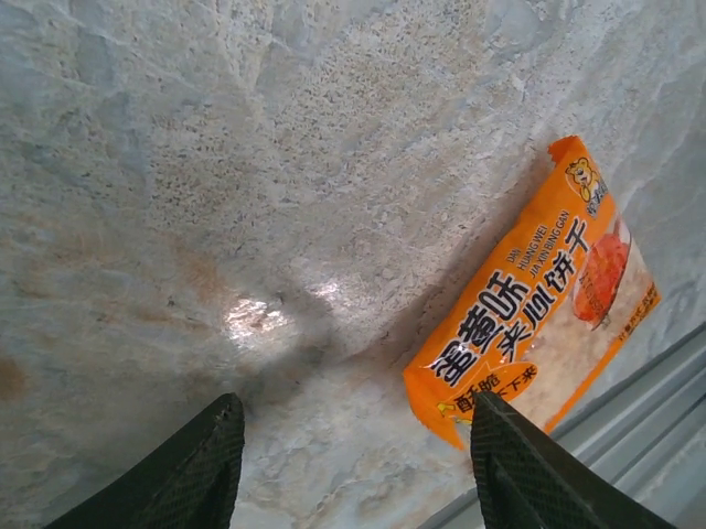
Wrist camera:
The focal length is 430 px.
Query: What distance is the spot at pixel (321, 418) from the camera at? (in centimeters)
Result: around 11 centimeters
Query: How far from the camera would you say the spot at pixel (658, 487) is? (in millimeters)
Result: around 274 millimeters
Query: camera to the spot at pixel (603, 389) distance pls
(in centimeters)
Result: around 20 centimeters
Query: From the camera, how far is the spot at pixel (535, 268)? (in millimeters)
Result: around 122 millimeters
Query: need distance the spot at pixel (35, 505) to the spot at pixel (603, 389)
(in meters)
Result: around 0.21 meters
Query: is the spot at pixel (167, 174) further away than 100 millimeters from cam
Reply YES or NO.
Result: NO
